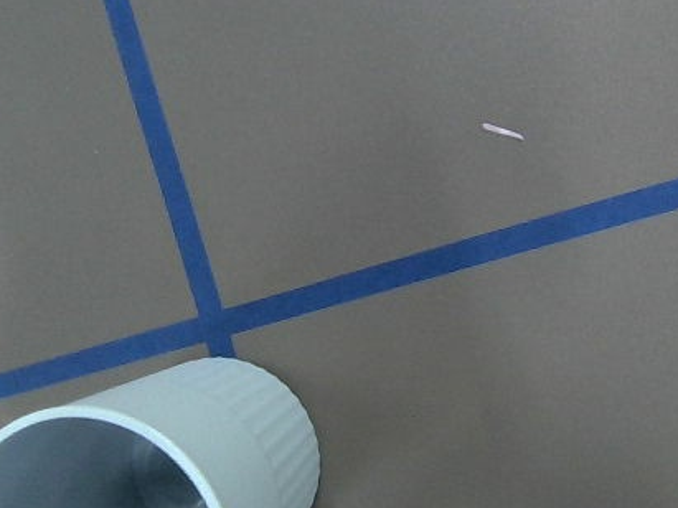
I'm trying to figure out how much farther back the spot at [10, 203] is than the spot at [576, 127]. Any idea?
4.6 centimetres
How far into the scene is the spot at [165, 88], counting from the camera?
29.1 centimetres
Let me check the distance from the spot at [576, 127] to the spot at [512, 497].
13.2 centimetres
